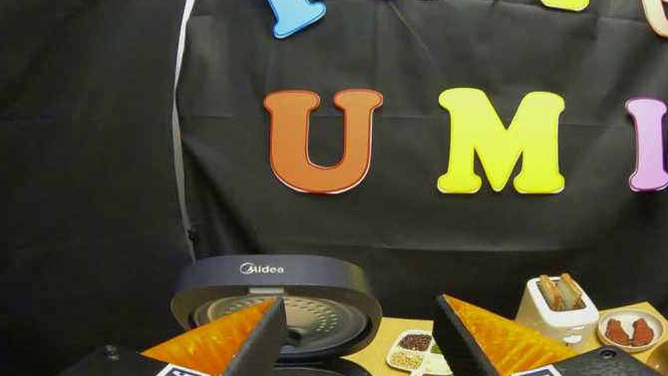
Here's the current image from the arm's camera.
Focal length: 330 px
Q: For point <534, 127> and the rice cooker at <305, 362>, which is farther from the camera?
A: point <534, 127>
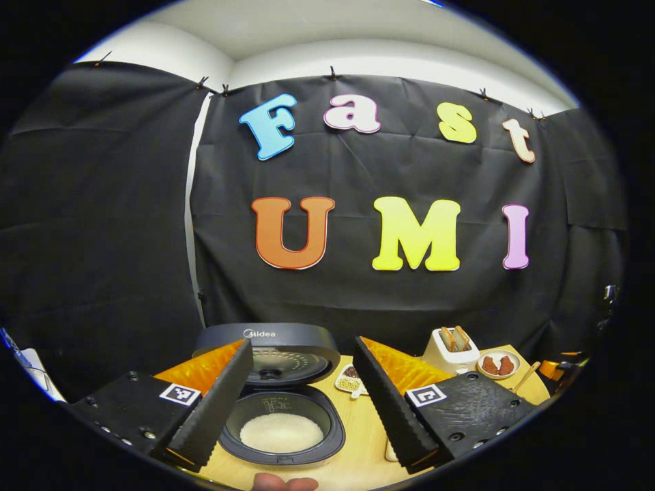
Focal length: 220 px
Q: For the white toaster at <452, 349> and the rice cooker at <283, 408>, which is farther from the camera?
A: white toaster
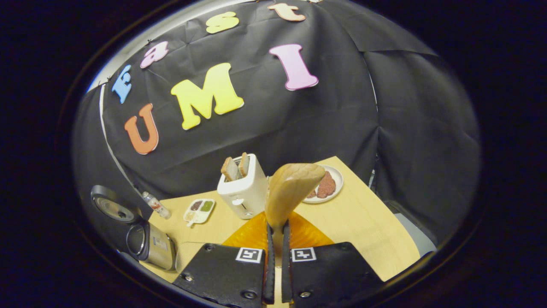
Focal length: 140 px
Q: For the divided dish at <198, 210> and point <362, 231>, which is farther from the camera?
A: divided dish at <198, 210>
